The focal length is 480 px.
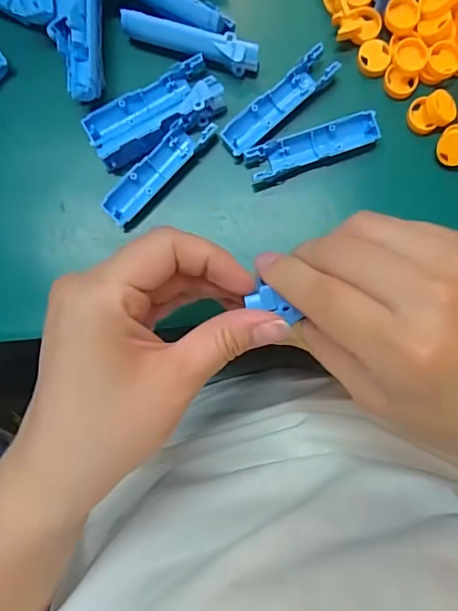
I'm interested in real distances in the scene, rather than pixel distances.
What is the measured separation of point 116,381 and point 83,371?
0.044ft

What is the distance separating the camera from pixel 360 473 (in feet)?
0.927

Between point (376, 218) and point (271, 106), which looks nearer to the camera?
point (376, 218)

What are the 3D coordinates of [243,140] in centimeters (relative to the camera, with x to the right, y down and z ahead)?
(0.9, -9.5, 28.6)

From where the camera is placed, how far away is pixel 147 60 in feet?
1.005

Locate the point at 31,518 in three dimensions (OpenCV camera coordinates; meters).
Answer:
(-0.081, 0.089, 0.201)

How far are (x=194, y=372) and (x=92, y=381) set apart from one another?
40mm

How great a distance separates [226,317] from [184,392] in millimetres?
37

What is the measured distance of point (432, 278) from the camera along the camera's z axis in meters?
0.169

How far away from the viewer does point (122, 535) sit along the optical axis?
27.9cm

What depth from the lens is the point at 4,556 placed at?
0.214 meters

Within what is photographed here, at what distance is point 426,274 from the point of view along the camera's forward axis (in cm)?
17.1

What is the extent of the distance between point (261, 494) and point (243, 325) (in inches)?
5.12

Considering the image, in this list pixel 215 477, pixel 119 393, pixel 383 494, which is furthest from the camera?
pixel 215 477

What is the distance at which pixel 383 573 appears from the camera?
0.211 m

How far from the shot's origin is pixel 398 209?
314 mm

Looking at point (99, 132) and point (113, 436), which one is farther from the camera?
point (99, 132)

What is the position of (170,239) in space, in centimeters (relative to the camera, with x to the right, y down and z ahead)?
(-2.3, -2.6, 19.5)

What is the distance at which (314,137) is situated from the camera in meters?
0.283

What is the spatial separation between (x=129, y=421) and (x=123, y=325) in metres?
0.037

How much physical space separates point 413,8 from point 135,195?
7.63 inches

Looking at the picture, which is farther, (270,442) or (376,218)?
(270,442)

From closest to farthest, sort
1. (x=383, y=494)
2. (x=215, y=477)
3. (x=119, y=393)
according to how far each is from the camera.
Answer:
(x=119, y=393)
(x=383, y=494)
(x=215, y=477)
